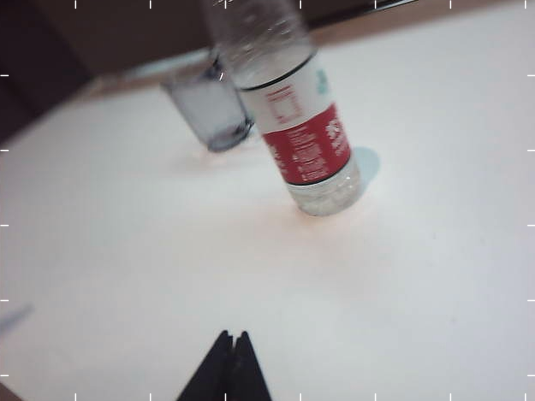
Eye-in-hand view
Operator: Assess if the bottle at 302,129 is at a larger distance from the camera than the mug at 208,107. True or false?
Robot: false
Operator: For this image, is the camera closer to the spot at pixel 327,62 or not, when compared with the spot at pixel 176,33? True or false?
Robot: true
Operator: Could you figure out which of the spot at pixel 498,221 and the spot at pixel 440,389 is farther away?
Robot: the spot at pixel 498,221
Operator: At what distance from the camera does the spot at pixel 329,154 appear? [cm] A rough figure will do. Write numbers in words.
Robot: twenty-nine centimetres
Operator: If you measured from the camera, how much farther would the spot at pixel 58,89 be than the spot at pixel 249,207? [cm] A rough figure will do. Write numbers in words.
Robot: seventy-two centimetres
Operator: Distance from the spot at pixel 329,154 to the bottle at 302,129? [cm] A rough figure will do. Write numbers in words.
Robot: three centimetres
